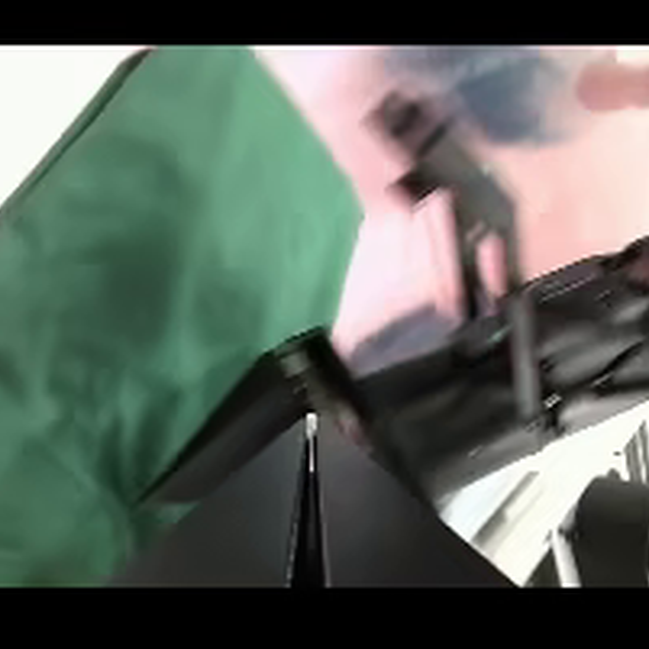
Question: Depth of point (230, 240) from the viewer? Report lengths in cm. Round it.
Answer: 41 centimetres.

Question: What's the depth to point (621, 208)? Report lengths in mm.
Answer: 804 millimetres.

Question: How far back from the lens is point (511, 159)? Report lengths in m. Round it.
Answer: 0.64 metres.

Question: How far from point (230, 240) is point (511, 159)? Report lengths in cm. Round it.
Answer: 32 centimetres.

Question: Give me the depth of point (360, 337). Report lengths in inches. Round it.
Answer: 21 inches.

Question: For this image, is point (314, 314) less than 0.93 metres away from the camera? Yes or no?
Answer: Yes.

